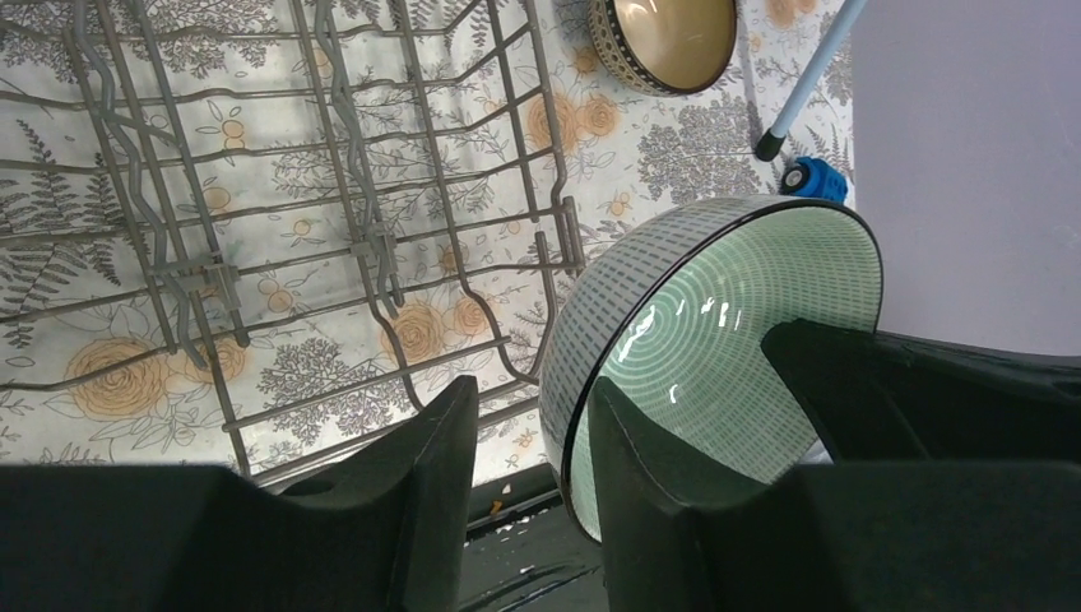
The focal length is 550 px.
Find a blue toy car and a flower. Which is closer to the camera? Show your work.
Blue toy car: at (812, 179), depth ≈ 48.6 cm
Flower: at (117, 394), depth ≈ 26.2 cm
Compare the depths: 26.2 < 48.6
Closer: flower
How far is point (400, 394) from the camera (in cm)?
33.5
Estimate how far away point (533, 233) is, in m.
0.38
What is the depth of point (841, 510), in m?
0.03
